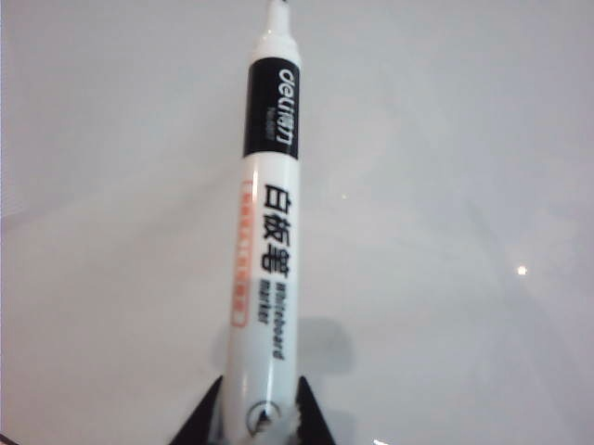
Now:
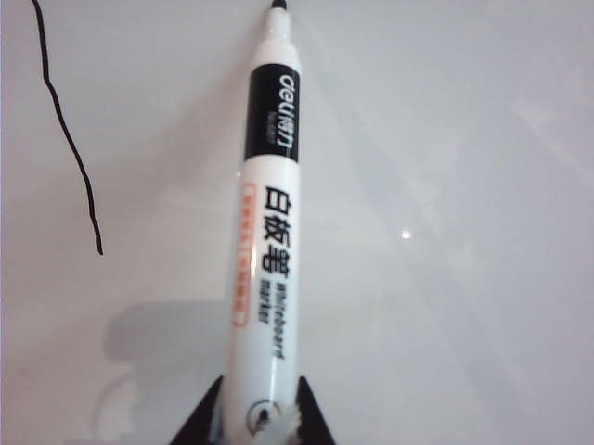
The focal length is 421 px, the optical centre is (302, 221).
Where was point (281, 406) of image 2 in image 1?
moved
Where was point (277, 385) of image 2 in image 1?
moved
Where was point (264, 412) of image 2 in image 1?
moved
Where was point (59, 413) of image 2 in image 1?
hidden
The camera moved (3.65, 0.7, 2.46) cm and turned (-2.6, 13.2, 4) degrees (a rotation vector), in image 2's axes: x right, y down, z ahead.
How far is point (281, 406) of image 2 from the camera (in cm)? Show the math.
Match in image 1: it moved, so can't triangulate
Estimated depth ≈ 8.3 cm
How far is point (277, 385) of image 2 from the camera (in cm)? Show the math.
Match in image 1: it moved, so can't triangulate
Estimated depth ≈ 8.5 cm
